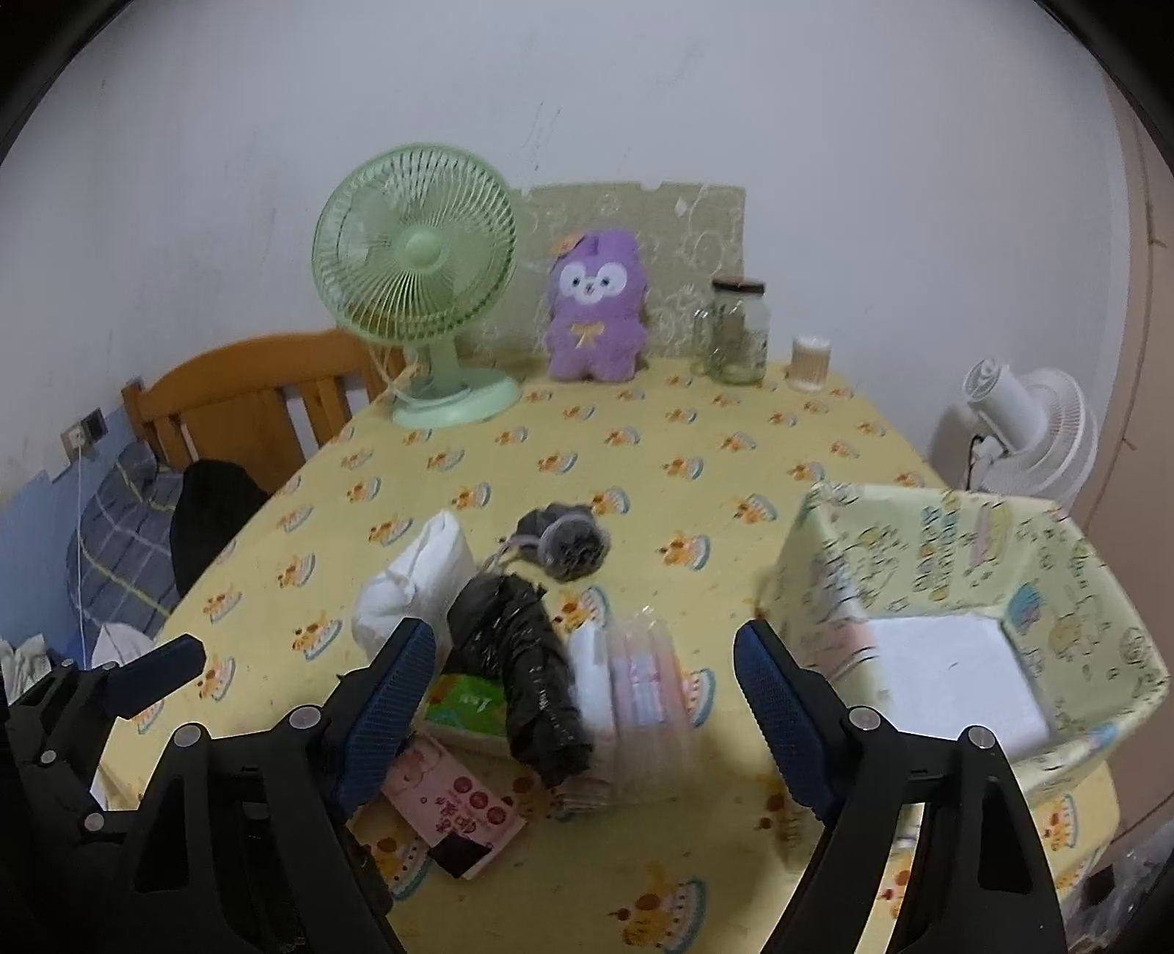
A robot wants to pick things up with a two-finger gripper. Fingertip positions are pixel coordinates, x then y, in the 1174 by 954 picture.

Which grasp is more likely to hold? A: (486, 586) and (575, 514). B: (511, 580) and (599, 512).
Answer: B

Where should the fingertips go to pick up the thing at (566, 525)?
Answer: [[512, 528], [608, 580]]

